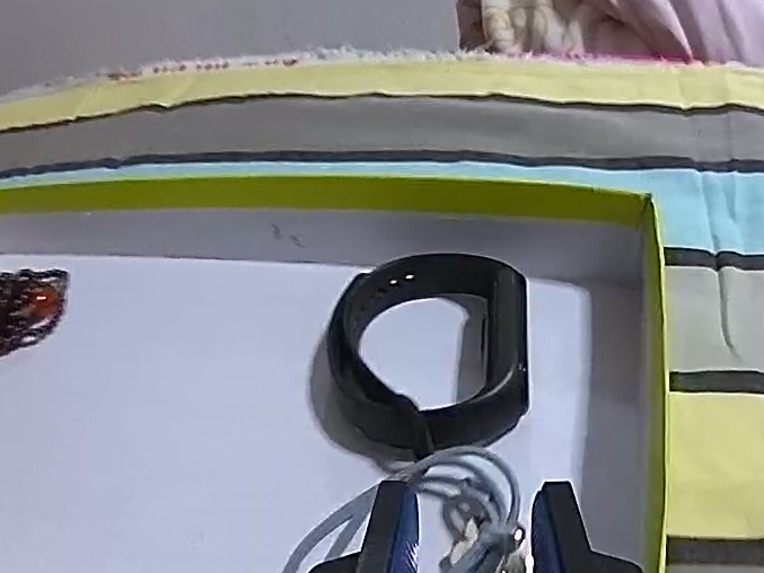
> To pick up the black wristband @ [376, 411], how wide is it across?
51 mm
